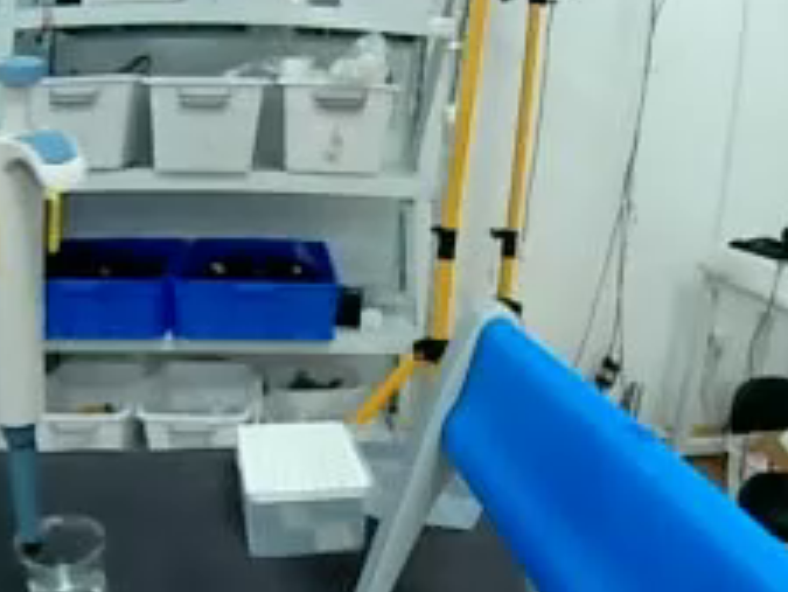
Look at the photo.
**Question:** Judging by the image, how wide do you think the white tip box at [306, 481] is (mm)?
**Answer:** It's about 109 millimetres across.

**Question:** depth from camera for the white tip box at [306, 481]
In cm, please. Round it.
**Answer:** Roughly 60 centimetres from the viewpoint.

